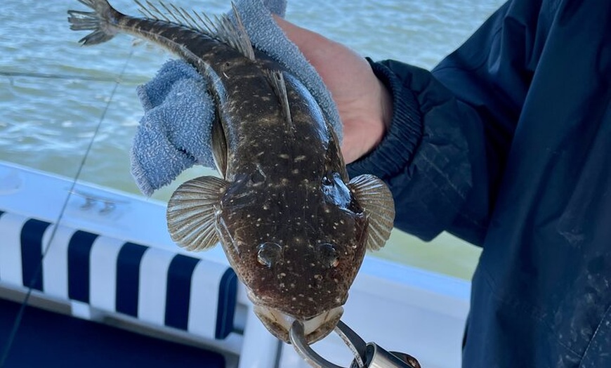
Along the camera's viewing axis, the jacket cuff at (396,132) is 0.805 m out.
